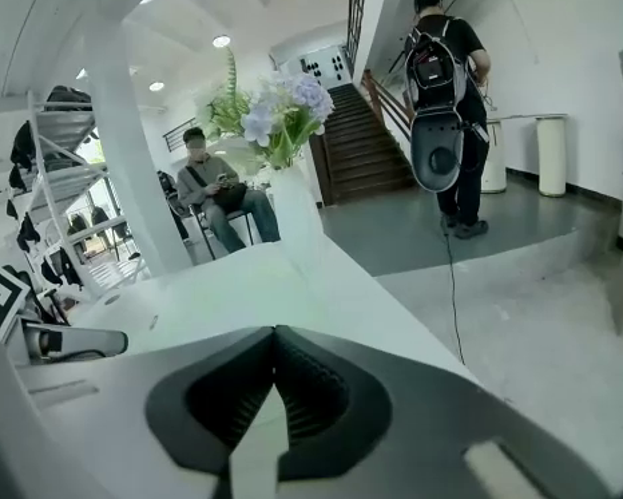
hey which is further back, the spot at pixel (260,71) or the spot at pixel (305,195)
a) the spot at pixel (305,195)
b) the spot at pixel (260,71)
b
Would you say the spot at pixel (463,268) lies more than 160 cm from where the camera is?
a) Yes
b) No
b
Distance from the spot at pixel (463,268) to the spot at pixel (305,195)?
a) 249.5 cm
b) 114.0 cm
b
